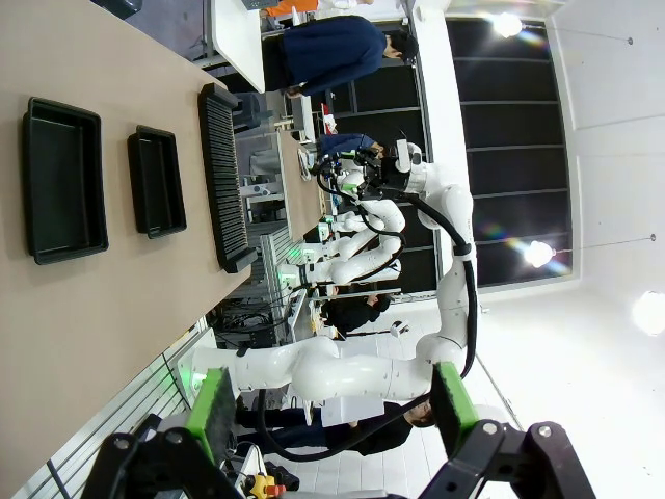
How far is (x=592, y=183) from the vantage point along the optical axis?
4.174m

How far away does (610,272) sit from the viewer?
3946 millimetres

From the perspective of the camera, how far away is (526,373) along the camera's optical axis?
3.280m

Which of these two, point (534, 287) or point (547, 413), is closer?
point (547, 413)

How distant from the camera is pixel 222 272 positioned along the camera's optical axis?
929 mm

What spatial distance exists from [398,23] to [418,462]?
5257mm

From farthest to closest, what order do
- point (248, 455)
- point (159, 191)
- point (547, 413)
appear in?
point (547, 413) → point (248, 455) → point (159, 191)

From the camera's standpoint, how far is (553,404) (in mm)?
2743

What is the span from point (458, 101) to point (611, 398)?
4174mm

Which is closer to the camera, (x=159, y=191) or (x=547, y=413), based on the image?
(x=159, y=191)

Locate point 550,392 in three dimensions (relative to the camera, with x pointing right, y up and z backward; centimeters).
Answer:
(200.6, -127.3, -290.8)

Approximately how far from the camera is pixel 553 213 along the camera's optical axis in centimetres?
496.7

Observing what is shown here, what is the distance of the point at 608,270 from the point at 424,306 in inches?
103.95

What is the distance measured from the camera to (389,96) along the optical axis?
5.077 meters

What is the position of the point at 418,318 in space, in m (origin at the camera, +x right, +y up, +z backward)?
(1.116, -0.839, -4.799)

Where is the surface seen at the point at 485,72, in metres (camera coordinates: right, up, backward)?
(2.195, 2.623, -4.660)

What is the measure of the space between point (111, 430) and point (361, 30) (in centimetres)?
207.8

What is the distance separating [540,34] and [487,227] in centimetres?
315.8

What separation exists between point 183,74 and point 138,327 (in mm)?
569

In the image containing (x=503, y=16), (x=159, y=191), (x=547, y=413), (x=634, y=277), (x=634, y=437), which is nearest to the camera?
(x=159, y=191)

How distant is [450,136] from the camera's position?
4.891m

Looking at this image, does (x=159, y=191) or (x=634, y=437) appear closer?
(x=159, y=191)

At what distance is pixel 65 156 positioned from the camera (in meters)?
0.390
